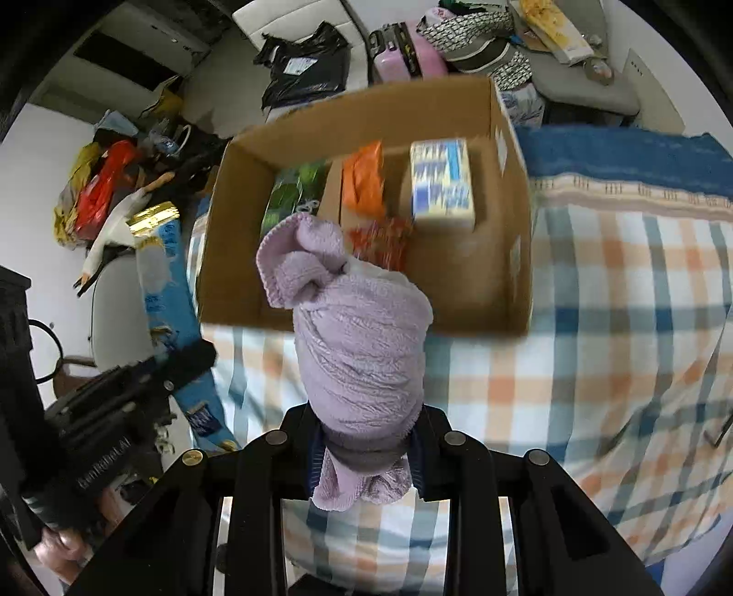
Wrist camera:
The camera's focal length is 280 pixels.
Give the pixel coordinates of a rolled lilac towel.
(362, 349)

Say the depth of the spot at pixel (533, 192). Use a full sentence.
The z-distance from the camera to the spot at pixel (533, 192) is 25.6 centimeters.

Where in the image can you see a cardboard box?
(504, 138)

